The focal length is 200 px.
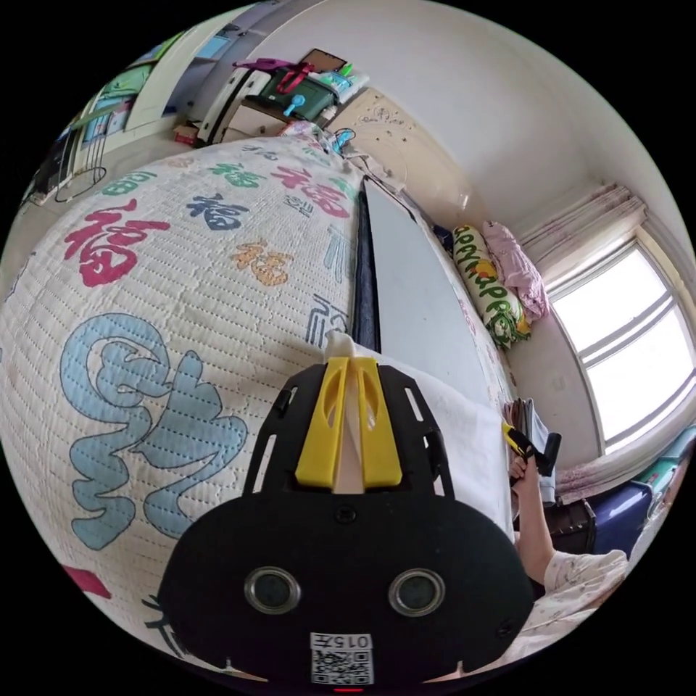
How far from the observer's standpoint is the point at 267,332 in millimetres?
297

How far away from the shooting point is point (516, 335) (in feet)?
6.850

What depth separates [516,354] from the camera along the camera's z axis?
2.225 meters

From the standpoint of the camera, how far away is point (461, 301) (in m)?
1.395

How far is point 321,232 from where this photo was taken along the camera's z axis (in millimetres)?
518

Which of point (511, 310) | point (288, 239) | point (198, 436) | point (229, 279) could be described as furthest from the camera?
point (511, 310)

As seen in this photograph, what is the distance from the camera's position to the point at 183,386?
0.642 feet

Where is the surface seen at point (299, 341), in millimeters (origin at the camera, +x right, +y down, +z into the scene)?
(-84, -25, 329)

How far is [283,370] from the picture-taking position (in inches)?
11.51

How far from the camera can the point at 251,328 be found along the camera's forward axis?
0.923ft

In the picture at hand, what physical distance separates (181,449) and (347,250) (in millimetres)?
606

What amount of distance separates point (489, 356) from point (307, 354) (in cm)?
156.8

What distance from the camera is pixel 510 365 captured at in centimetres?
226.3

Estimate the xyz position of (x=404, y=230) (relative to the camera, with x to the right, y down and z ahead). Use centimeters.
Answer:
(34.5, -80.6, 114.1)

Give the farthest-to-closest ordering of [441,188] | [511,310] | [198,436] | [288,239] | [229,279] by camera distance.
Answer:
1. [441,188]
2. [511,310]
3. [288,239]
4. [229,279]
5. [198,436]

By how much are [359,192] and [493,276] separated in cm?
177.5

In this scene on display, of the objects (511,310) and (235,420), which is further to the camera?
(511,310)

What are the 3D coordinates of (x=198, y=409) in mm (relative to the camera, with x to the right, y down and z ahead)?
(-181, 63, 197)

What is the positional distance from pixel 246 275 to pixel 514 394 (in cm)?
266.0

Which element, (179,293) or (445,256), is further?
(445,256)

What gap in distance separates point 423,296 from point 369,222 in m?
0.402

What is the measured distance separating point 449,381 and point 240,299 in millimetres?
592

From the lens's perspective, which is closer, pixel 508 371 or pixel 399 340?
pixel 399 340
